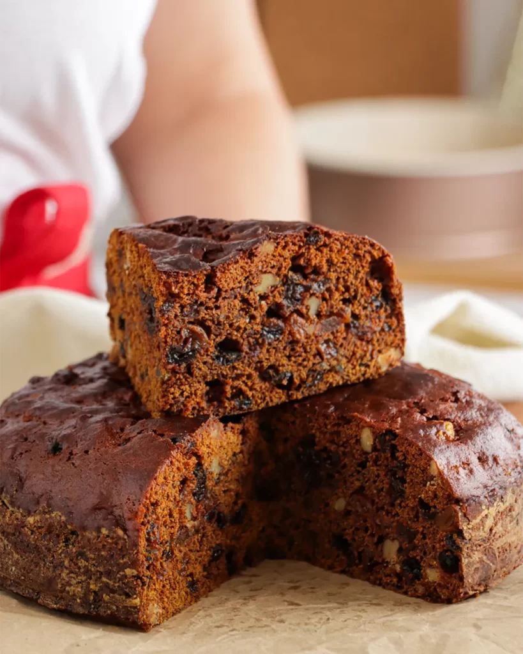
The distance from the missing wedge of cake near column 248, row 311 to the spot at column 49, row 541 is 11.0 cm.
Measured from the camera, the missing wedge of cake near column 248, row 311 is 51.9 cm away.
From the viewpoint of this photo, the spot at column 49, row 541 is 49.8 cm away.
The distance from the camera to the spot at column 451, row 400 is 53.4 cm.
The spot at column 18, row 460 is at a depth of 51.0 cm.
